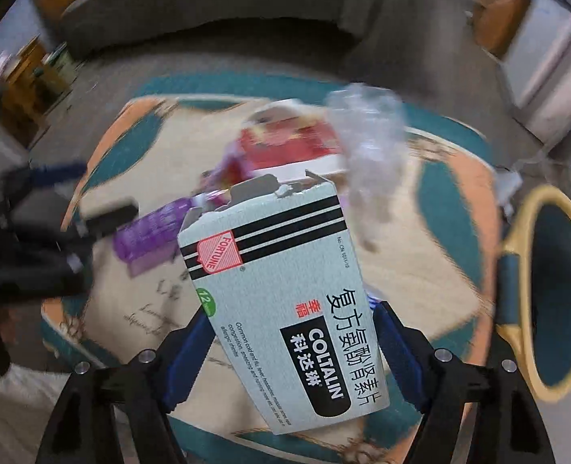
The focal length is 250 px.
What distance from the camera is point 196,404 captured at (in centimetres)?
16.1

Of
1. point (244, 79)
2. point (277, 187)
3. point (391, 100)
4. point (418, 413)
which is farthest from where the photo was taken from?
point (244, 79)

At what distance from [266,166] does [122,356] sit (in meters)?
0.22

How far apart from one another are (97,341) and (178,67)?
0.86 metres

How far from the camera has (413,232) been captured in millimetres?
191

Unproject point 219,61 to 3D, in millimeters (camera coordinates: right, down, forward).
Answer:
(-218, -559, 648)

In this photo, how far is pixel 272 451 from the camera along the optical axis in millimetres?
142

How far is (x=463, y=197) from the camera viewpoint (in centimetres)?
19.3

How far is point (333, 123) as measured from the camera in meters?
0.20

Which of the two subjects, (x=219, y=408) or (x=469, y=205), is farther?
(x=469, y=205)

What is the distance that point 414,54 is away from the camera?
0.64 metres

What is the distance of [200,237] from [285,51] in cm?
79.7

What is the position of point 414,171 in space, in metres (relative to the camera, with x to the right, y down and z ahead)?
(0.121, -0.059, 0.207)

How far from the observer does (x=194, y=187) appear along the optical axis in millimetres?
226

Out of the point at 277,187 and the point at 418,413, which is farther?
the point at 418,413

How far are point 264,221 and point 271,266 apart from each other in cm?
1.8

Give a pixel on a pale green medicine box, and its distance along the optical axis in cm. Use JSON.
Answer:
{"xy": [283, 303], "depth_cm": 9.8}

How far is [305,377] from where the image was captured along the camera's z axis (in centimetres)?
10.1
